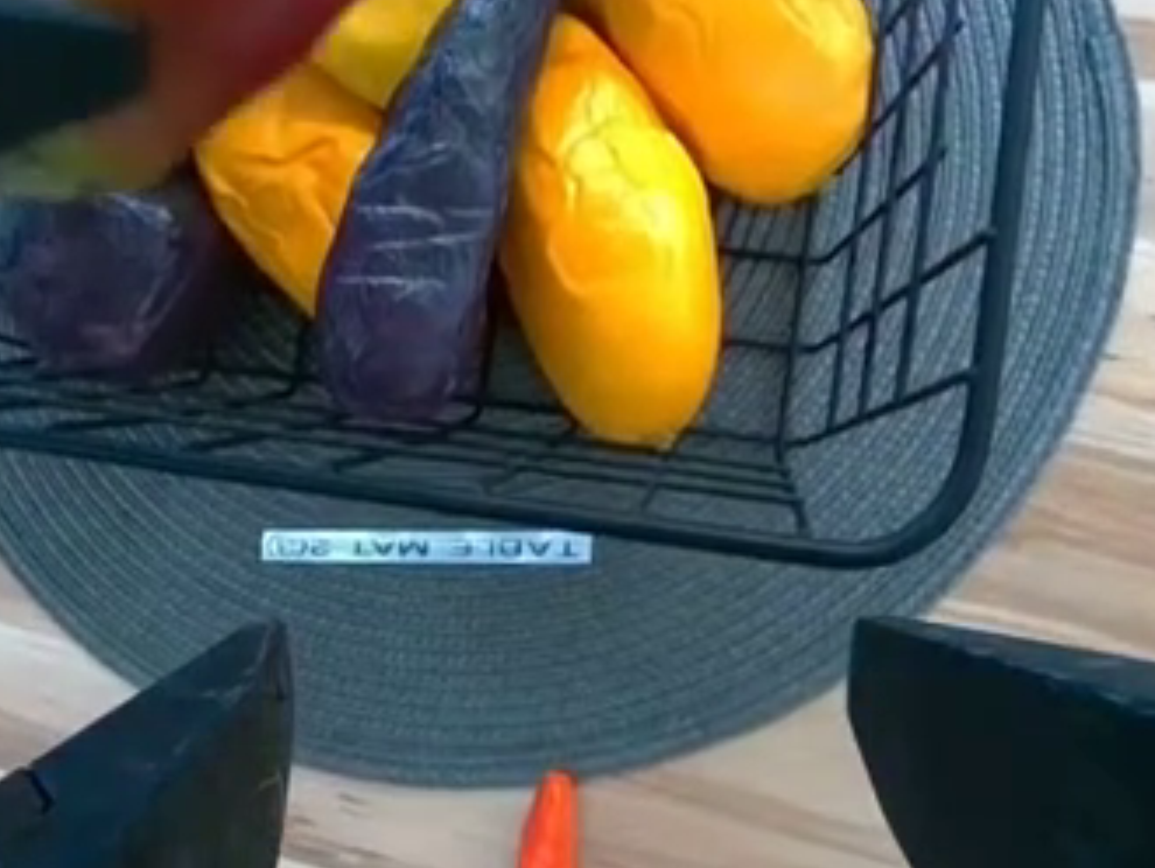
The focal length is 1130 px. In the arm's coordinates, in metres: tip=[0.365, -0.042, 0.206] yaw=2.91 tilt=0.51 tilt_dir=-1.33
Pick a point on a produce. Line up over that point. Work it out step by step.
Produce: pixel (610, 173)
Where the gripper would land: (696, 605)
Offset right in the picture ≈ -0.016 m
Offset up in the picture ≈ 0.102 m
Picture right, in the arm's axes = (cos(yaw), sin(yaw)) = (cos(2.91), sin(2.91)) = (-0.973, 0.230)
Picture up, in the arm's axes = (-sin(yaw), cos(yaw)) = (-0.230, -0.973)
Move = offset right · picture right + offset up · picture up = -0.016 · (-0.973, 0.230) + 0.102 · (-0.230, -0.973) = (-0.008, -0.103) m
Goal = tip + move = (0.365, -0.042) + (-0.008, -0.103) = (0.357, -0.145) m
Distance to move = √((-0.008)² + (-0.103)²) = 0.103 m
Already lined up (within 0.02 m)? 0.103 ≥ 0.02, so no
